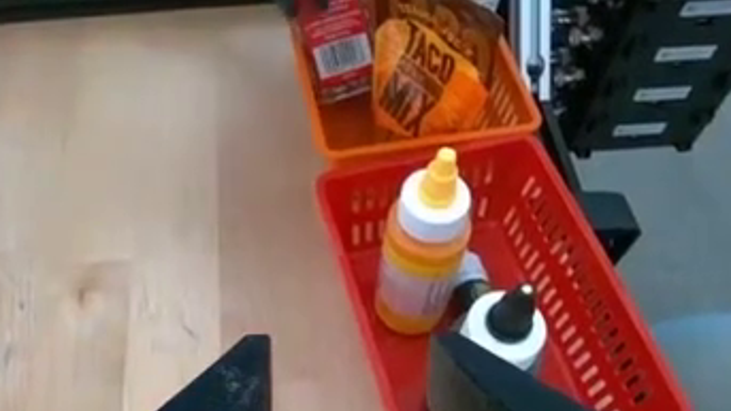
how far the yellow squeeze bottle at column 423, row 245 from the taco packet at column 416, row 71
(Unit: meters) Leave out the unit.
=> 0.117
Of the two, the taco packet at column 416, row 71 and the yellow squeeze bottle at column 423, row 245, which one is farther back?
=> taco packet
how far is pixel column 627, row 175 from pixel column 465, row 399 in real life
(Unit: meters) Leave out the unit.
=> 1.484
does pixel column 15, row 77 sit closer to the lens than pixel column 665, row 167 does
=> Yes.
